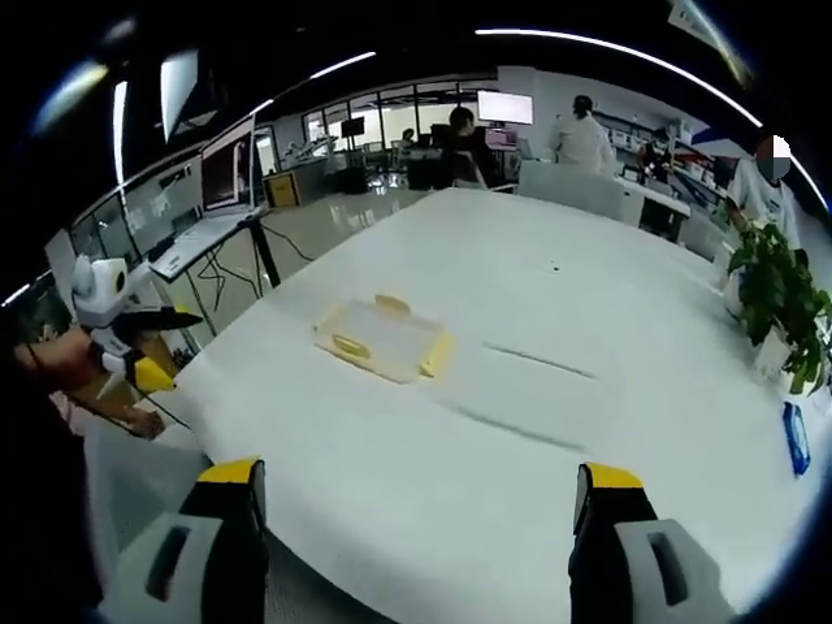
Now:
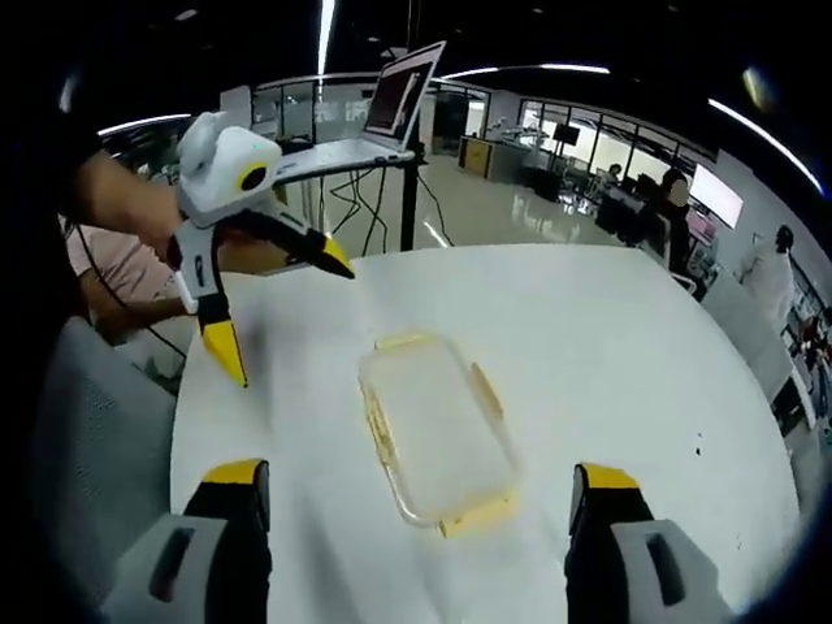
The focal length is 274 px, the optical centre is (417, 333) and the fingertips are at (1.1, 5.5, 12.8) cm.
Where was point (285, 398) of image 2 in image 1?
[270, 388]
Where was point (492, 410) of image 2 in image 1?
[402, 311]
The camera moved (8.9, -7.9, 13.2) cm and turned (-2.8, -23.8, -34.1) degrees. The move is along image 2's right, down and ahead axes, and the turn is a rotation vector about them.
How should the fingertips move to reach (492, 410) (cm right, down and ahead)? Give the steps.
Match in image 1: (402, 311)
Lens distortion: small
Corrected for the turn = (402, 311) rotated by (2.8, 23.8, 34.1) degrees = (534, 326)
Disparity in y = 326 − 410 = -84 px
Pixels from centre = 326 − 333 = -7 px
Depth = (focal length × move down − pixels from centre × move ahead) / disparity = (274 × (-7.9) − (-7) × 13.2) / (-84) = (-2164.6 − (-92.4)) / (-84) = -2072.2 / (-84) = 24.7 cm
Right of the camera ≈ 7.1 cm
Down from the camera ≈ 7.3 cm
Offset = (right, down, depth) − fingertips = (7.1, 7.3, 24.7) − (1.1, 5.5, 12.8) = (6.0, 1.8, 11.9) cm
If I closed now, would that point be between the fingertips? no
